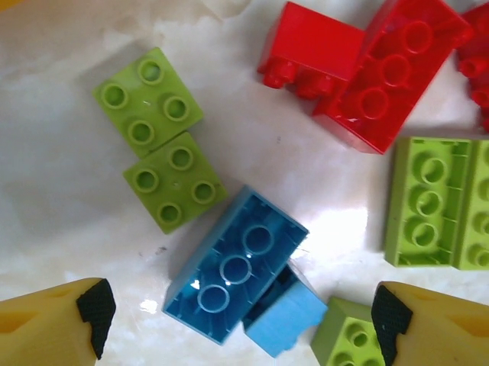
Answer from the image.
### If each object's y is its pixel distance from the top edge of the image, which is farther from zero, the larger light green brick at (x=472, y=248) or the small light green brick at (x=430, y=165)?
The larger light green brick.

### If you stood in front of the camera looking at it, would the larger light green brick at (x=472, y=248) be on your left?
Yes.

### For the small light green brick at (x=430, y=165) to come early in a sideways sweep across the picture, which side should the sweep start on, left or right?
Right.

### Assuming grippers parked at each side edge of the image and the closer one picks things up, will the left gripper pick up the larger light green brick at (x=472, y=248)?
No.

